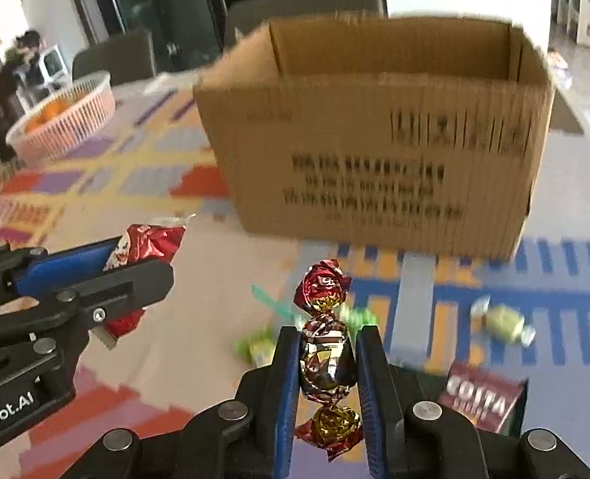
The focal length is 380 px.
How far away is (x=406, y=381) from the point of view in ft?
0.285

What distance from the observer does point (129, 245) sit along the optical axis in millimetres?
145

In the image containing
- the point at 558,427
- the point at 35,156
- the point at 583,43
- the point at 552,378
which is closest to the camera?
the point at 558,427

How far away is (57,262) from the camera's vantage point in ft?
0.445

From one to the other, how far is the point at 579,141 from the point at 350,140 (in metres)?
0.326

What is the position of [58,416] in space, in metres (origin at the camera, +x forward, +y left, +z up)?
(0.251, 0.201, -0.147)

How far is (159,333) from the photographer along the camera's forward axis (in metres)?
0.293

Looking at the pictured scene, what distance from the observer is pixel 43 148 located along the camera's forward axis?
0.585 m

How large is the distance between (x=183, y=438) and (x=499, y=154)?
21.2cm

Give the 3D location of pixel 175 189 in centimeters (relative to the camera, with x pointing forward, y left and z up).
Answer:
(43.3, 14.1, 5.8)

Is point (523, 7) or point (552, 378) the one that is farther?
point (523, 7)

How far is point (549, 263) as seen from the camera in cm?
25.5

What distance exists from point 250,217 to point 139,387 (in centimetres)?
16.9

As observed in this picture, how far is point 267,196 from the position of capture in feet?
0.980

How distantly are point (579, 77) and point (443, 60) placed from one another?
8.625ft

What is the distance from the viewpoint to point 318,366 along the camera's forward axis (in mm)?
104

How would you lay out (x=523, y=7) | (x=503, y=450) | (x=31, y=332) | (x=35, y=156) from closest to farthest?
(x=503, y=450), (x=31, y=332), (x=35, y=156), (x=523, y=7)

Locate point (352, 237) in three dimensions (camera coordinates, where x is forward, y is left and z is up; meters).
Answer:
(0.302, -0.046, 0.001)

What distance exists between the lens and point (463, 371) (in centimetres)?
19.9

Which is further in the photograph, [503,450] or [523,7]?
[523,7]

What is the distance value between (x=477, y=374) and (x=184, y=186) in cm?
36.1

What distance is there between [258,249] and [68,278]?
0.205 metres

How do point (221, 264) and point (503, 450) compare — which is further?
point (221, 264)
